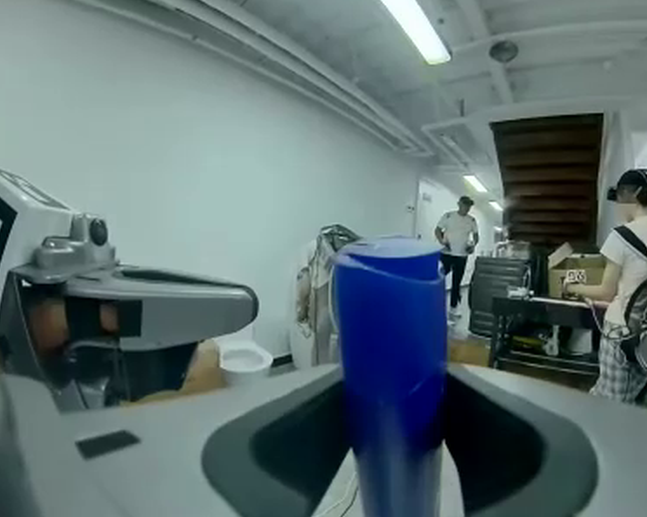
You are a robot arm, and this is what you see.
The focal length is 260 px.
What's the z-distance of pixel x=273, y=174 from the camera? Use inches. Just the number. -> 92.4
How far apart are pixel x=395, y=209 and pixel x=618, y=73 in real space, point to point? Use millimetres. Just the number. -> 3014
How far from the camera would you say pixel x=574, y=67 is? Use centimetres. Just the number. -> 120.0
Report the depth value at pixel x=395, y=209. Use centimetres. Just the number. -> 348.4
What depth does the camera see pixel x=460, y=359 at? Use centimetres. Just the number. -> 230.7
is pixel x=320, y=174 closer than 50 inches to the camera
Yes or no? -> No.
